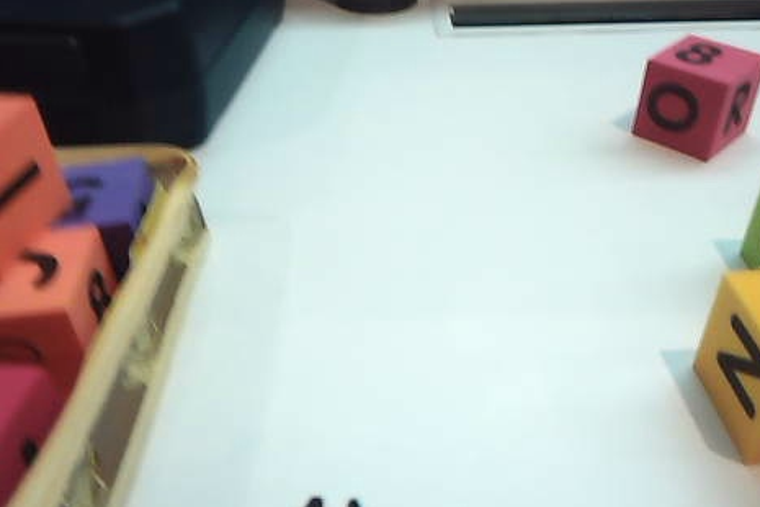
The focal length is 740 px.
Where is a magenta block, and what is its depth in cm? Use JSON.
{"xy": [701, 85], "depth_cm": 41.7}
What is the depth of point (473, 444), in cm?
27.6
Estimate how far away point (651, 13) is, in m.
0.62
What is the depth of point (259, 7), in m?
0.54
